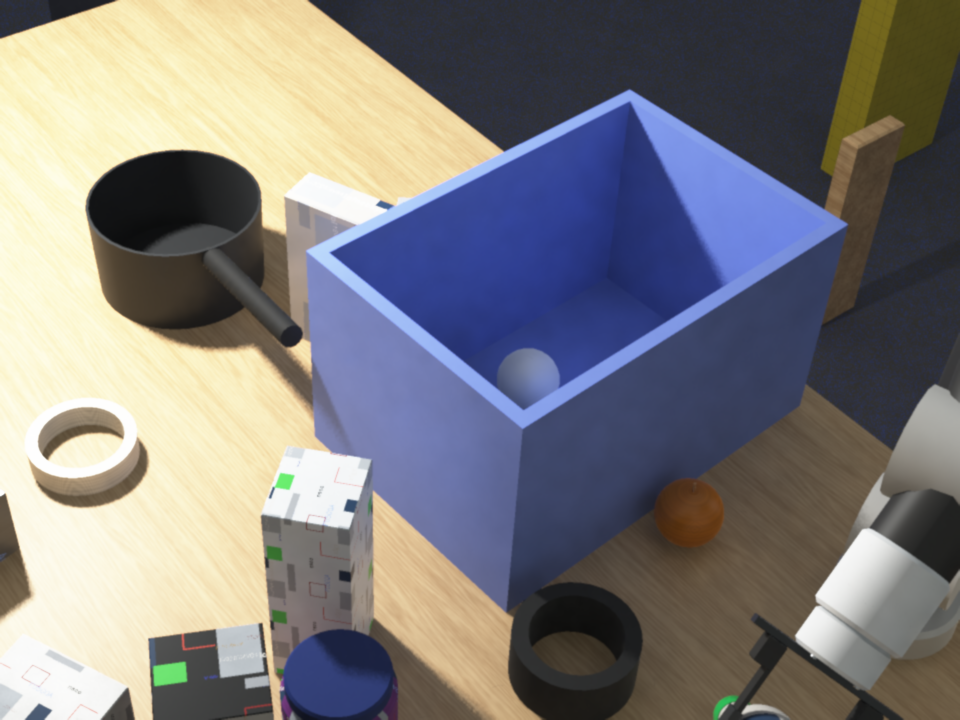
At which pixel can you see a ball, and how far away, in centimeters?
(527, 377), 134.5 centimeters

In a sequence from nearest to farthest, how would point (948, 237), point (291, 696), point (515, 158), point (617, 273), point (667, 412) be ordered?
point (291, 696)
point (667, 412)
point (515, 158)
point (617, 273)
point (948, 237)

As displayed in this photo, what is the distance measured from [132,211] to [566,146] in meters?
0.472

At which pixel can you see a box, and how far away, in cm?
(318, 548), 108.6 cm

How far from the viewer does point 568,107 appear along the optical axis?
329.3 centimetres

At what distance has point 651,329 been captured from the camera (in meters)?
1.513

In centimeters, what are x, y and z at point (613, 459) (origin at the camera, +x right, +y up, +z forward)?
(10.9, -8.1, 123.5)

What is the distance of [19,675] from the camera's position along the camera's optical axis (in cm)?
99.5

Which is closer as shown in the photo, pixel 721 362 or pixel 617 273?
pixel 721 362

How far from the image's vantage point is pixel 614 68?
3.413m

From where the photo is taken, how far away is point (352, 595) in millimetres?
1122

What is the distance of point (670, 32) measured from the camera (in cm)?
353.4

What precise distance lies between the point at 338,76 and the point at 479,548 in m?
0.781

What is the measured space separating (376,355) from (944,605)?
0.488 meters

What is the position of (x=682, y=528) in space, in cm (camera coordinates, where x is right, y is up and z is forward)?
(17.1, -14.2, 128.1)

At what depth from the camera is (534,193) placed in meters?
1.394

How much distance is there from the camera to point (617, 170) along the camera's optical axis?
146.9 cm

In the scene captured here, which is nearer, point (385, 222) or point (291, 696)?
point (291, 696)

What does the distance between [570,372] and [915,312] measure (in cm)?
157.1
